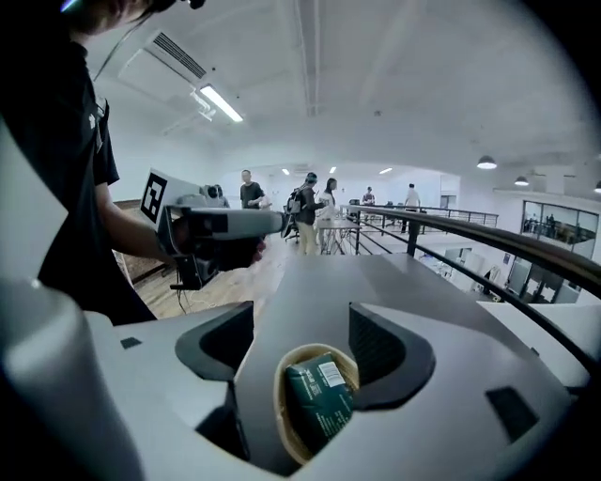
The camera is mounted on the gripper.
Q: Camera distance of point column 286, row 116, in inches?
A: I'd say 126.0 in.
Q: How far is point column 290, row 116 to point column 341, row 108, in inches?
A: I'd say 53.7 in.
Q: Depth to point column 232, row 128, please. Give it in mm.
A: That's 3400 mm.
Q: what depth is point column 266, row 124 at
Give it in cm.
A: Depth: 333.8 cm.
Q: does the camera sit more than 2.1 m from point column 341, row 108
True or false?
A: True
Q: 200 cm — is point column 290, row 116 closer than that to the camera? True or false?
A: False
